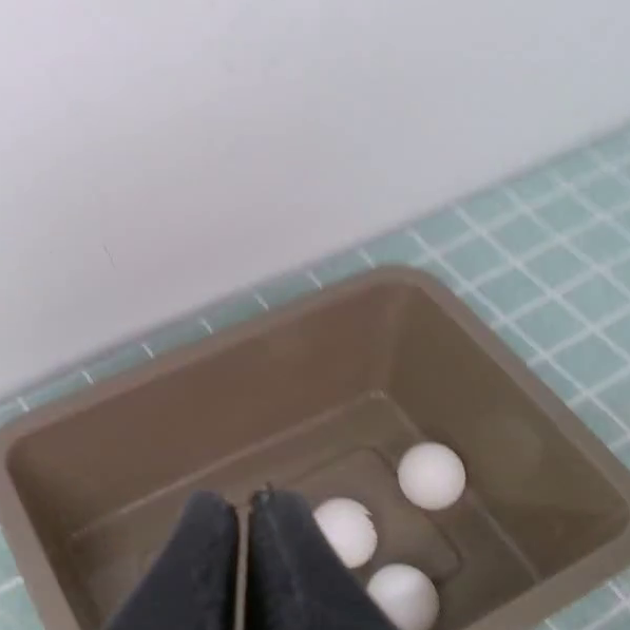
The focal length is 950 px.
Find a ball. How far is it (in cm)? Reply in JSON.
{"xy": [432, 474], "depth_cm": 59.0}
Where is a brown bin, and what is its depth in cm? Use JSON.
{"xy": [290, 405], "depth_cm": 62.4}
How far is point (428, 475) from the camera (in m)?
0.590
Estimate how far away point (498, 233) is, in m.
0.806
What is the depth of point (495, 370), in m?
0.566
